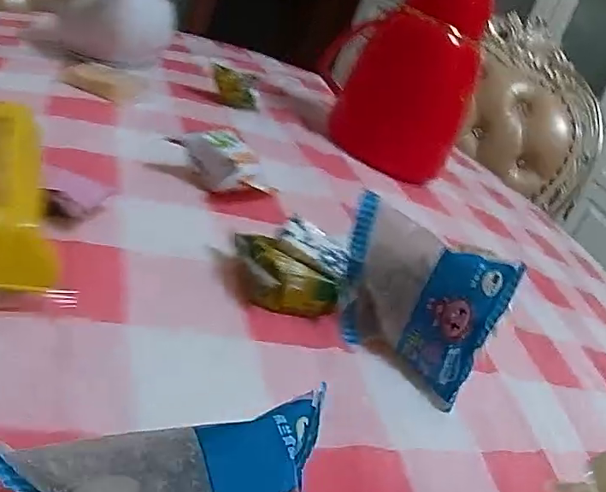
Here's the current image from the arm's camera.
please estimate depth for the surface at (187, 363)
A: 19.8 centimetres B: 9.3 centimetres C: 42.0 centimetres
A
Which is closer to the camera if you compare the surface at (205, 407) and the surface at (446, 427)?
A: the surface at (446, 427) B: the surface at (205, 407)
B
Which of the surface at (361, 355) and the surface at (111, 26) is the camera farther from?
A: the surface at (361, 355) B: the surface at (111, 26)
B
Is the surface at (35, 202) less than 10 centimetres from the camera?
A: No B: Yes
A
From this vantage point, how far off is the surface at (356, 225)?
A: 43.2 centimetres B: 27.5 centimetres
B
need distance the surface at (205, 407) to the surface at (187, 363)
2.3 centimetres
From the surface at (446, 427), how far is the surface at (111, 26)?
A: 97.0 centimetres B: 45.2 centimetres
B
Quick check: how far is the surface at (35, 202) from the surface at (361, 355)?
A: 27.8 centimetres B: 5.6 centimetres C: 16.3 centimetres D: 9.5 centimetres
C
